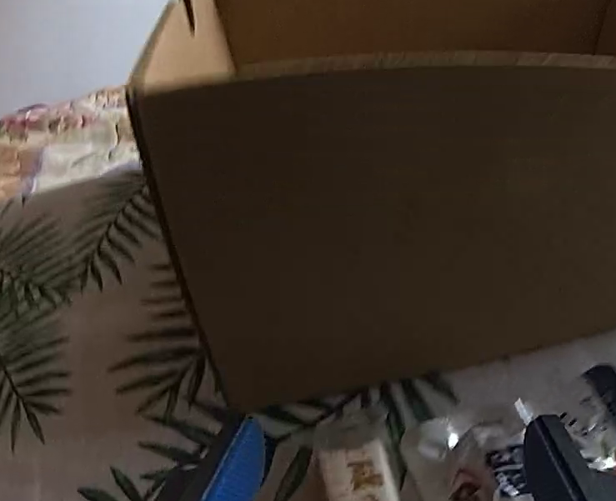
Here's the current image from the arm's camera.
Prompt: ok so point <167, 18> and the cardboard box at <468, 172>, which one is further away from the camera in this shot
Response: Point <167, 18>

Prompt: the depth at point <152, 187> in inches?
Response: Roughly 4.4 in

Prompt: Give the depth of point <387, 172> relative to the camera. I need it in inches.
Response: Roughly 4.6 in

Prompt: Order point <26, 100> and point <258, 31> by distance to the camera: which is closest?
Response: Point <258, 31>

